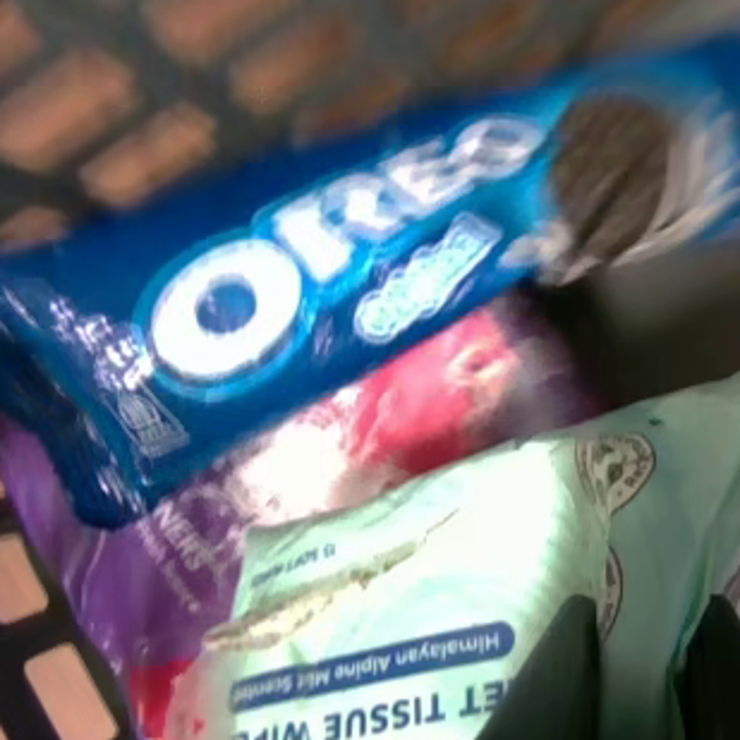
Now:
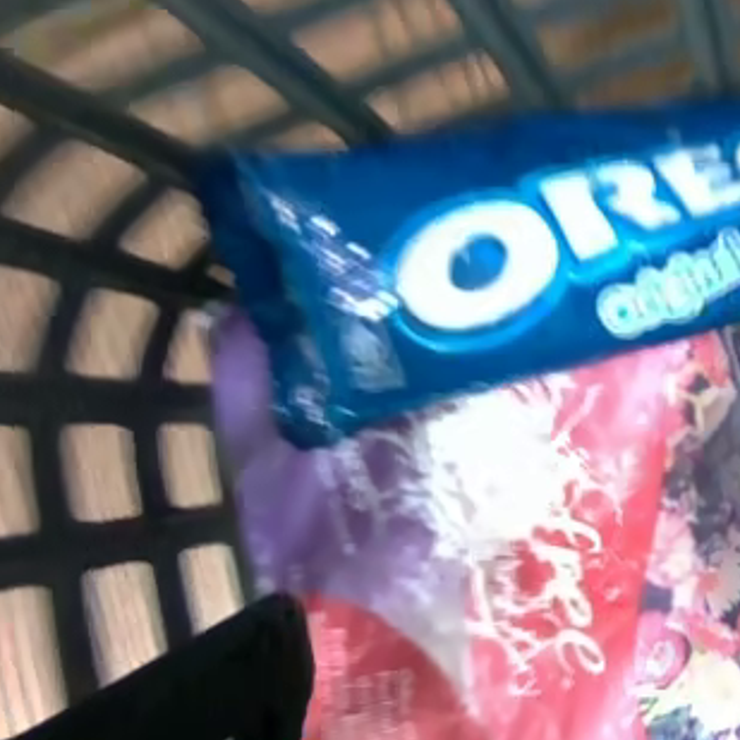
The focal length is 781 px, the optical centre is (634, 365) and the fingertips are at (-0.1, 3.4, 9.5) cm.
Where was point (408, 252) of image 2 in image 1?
[156, 313]
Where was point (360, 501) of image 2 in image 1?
[195, 560]
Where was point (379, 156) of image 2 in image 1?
[102, 230]
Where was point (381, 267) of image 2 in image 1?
[134, 334]
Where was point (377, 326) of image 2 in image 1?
[142, 391]
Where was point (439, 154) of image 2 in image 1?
[163, 213]
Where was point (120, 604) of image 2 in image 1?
out of view
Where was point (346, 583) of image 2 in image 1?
[199, 640]
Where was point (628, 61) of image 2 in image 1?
[334, 82]
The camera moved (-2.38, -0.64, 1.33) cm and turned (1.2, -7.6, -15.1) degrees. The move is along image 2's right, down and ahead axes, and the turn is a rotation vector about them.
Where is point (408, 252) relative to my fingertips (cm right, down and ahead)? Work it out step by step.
Match in image 1: (156, 313)
Lens distortion: small
With the camera's turn undone = (156, 313) rotated by (-1.2, 7.6, 15.1) degrees = (314, 231)
Parallax in x = 314 − 408 = -94 px
Pixels from centre = 314 − 634 = -320 px
Depth = (focal length × move right − pixels from centre × move ahead) / parallax = (781 × (-2.38) − (-320) × 1.33) / (-94) = (-1858.78 − (-425.6)) / (-94) = -1433.18 / (-94) = 15.2 cm
Right of the camera = (x − centre x) × depth / focal length = (408 − 634) × 15.2 / 781 = -4.4 cm
Down from the camera = (y − centre y) × depth / focal length = (252 − 365) × 15.2 / 781 = -2.2 cm
From the fingertips = (right, down, depth) − fingertips = (-4.4, -2.2, 15.2) − (-0.1, 3.4, 9.5) = (-4.3, -5.6, 5.7) cm
Would closing now pinch that exact spot? no
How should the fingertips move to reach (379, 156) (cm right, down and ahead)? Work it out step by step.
Match in image 1: (102, 230)
Lens distortion: small
With the camera's turn undone = (102, 230) rotated by (-1.2, 7.6, 15.1) degrees = (289, 145)
Parallax in x = 289 − 379 = -90 px
Pixels from centre = 289 − 634 = -345 px
Depth = (focal length × move right − pixels from centre × move ahead) / parallax = (781 × (-2.38) − (-345) × 1.33) / (-90) = (-1858.78 − (-458.85)) / (-90) = -1399.93 / (-90) = 15.6 cm
Right of the camera = (x − centre x) × depth / focal length = (379 − 634) × 15.6 / 781 = -5.1 cm
Down from the camera = (y − centre y) × depth / focal length = (156 − 365) × 15.6 / 781 = -4.2 cm
From the fingertips = (right, down, depth) − fingertips = (-5.1, -4.2, 15.6) − (-0.1, 3.4, 9.5) = (-5.0, -7.6, 6.1) cm
Would closing now pinch that exact spot? no
